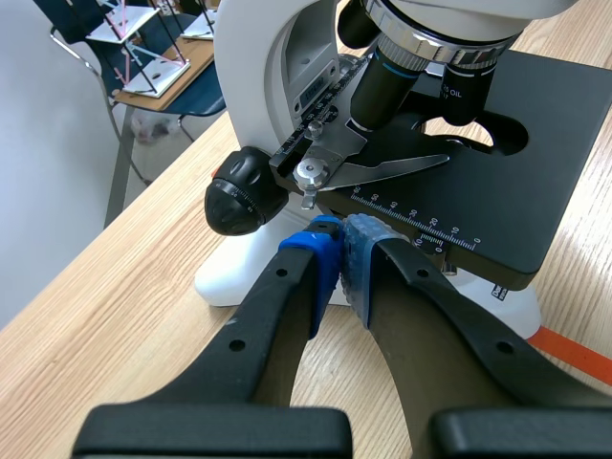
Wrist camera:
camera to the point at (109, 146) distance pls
roughly 144.4 centimeters
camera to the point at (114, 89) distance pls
roughly 113.0 centimeters
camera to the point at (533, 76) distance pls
roughly 20.4 centimeters
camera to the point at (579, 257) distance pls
roughly 33.6 centimeters
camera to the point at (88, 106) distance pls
roughly 134.4 centimeters
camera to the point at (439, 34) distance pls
roughly 13.6 centimeters
